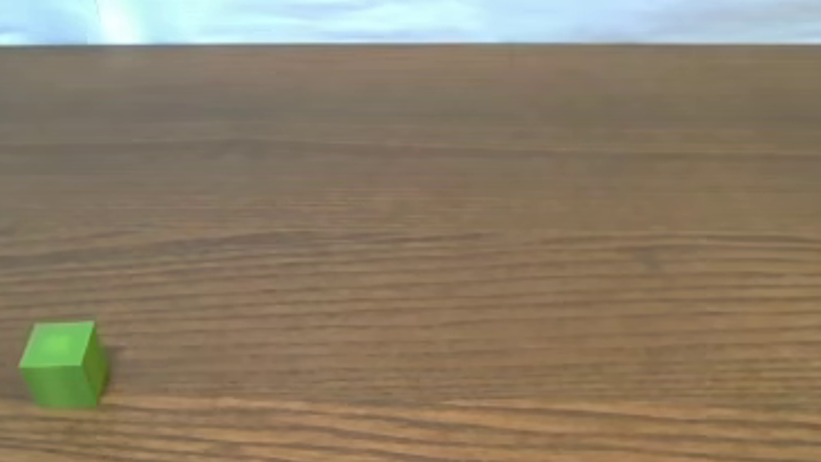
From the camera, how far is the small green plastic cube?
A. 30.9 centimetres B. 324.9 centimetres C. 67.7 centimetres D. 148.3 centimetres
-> A
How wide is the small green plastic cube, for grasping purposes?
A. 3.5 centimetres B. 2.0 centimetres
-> A
